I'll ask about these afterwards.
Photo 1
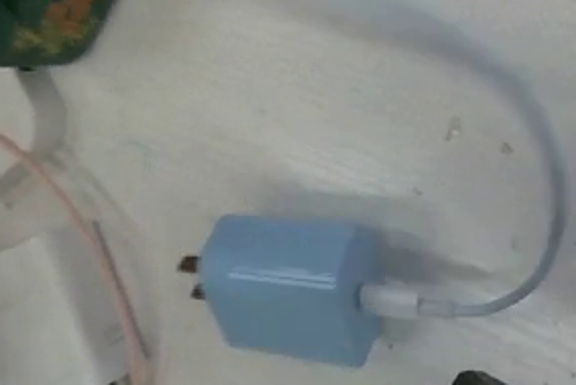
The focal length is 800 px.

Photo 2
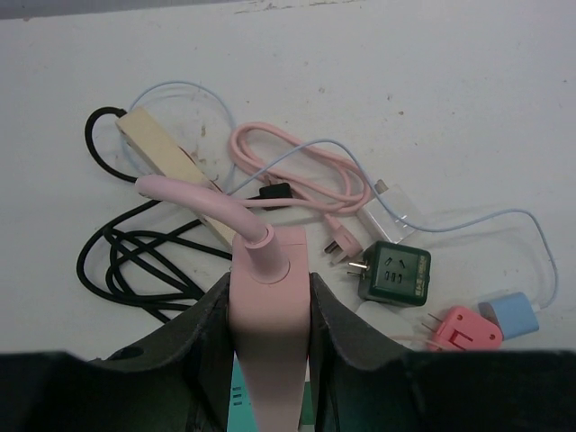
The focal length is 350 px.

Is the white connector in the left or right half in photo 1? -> left
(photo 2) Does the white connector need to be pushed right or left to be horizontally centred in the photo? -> left
